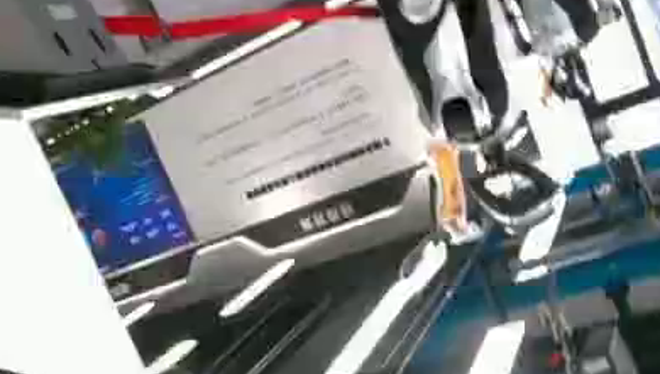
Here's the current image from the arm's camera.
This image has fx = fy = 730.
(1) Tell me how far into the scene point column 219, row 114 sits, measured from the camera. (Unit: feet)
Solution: Approx. 28.0 feet
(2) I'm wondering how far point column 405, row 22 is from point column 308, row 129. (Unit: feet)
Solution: Approx. 21.2 feet
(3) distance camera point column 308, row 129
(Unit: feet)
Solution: Approx. 26.9 feet
